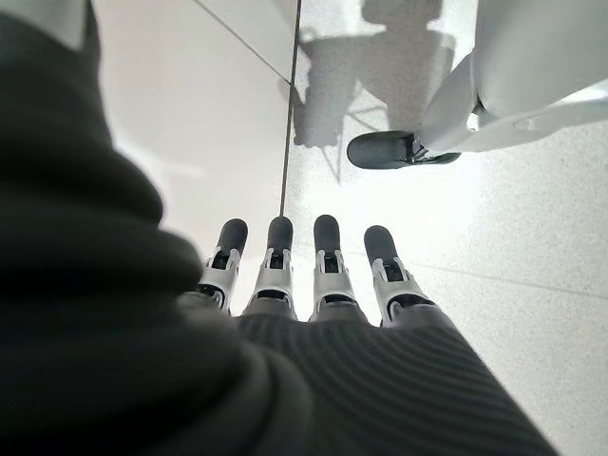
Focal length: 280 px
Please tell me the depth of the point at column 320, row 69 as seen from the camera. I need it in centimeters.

48.2 centimeters.

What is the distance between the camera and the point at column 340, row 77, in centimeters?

47.7 centimeters.

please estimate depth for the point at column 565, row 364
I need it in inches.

18.3 inches.

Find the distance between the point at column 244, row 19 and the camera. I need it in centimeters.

27.8 centimeters.

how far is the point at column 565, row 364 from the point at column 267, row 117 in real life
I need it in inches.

25.0 inches.

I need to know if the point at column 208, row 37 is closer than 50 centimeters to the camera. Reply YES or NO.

YES.

